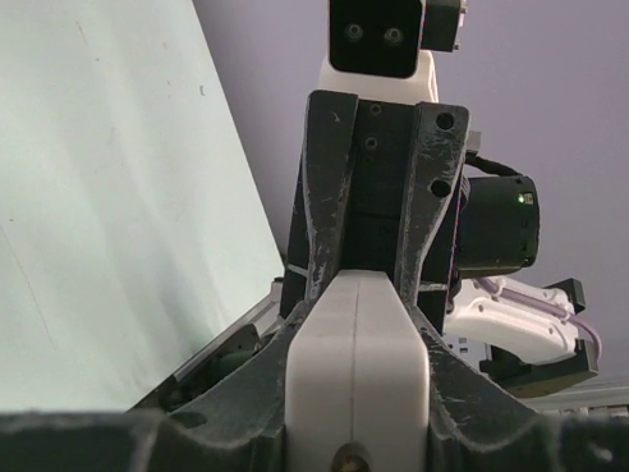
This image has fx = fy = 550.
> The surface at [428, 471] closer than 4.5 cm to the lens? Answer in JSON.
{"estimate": false}
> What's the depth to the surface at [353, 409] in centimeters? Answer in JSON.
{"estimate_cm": 6.9}
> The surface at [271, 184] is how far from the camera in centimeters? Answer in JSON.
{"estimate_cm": 93.6}
